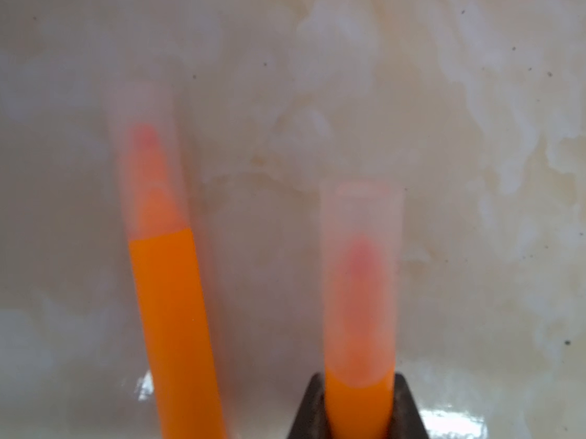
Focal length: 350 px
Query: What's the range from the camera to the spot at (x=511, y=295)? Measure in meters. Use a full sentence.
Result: From the lens, the spot at (x=511, y=295) is about 0.107 meters away.
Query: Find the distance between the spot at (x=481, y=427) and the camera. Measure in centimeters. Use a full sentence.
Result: Relative to the camera, the spot at (x=481, y=427) sits at a depth of 11.2 centimeters.
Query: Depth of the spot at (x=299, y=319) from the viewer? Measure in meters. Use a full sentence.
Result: The range from the camera to the spot at (x=299, y=319) is 0.109 meters.
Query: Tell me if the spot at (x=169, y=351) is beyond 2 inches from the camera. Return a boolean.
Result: True
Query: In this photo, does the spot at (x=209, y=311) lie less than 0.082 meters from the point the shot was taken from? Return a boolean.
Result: False
